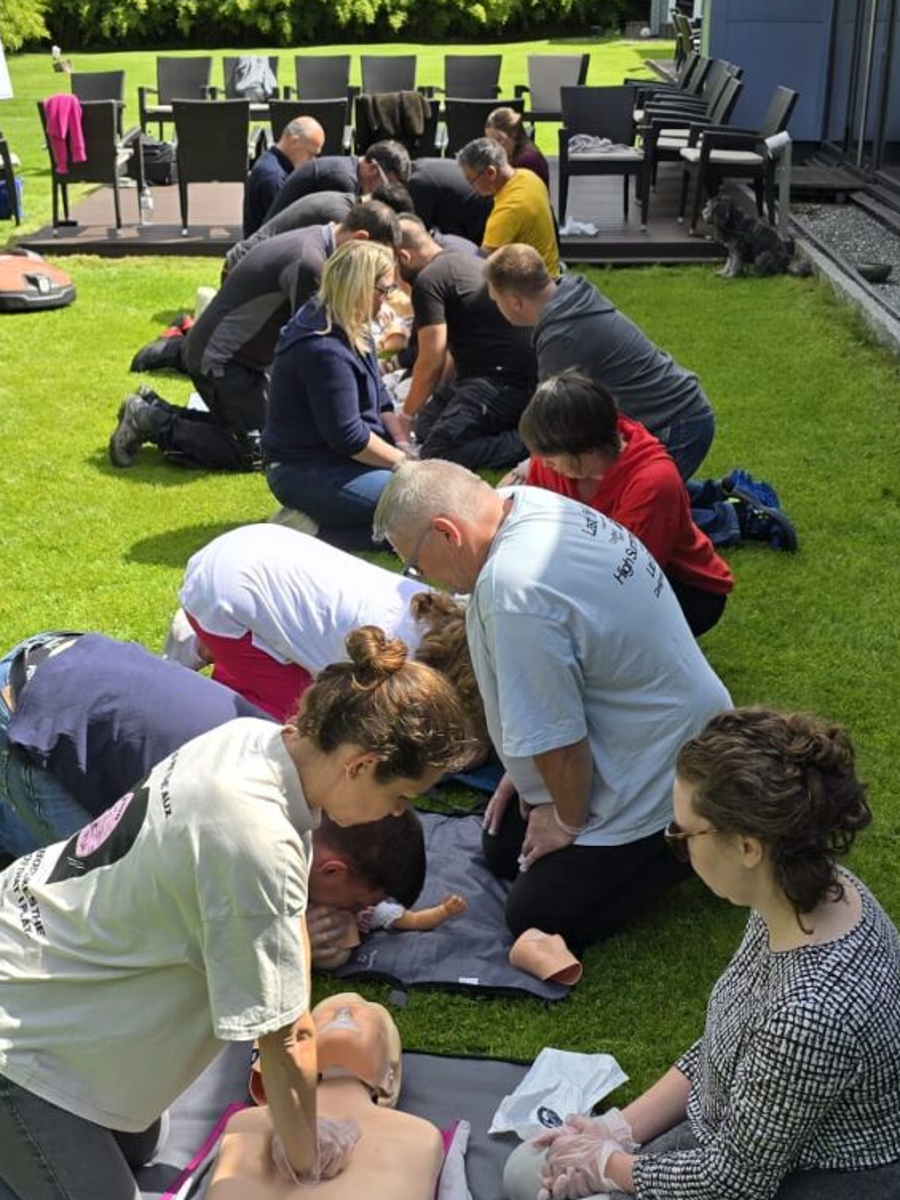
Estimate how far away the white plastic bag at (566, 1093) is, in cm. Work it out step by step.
Endpoints: (511, 1137), (601, 1053)
Physical size ≈ 26.4 cm
Apparent size = √((601 - 511)² + (1137 - 1053)²) = 123 px
Focal length ≈ 1680 px
Distance = focal length · physical size / apparent size = 1680 · 26.4 / 123 = 360.6 cm
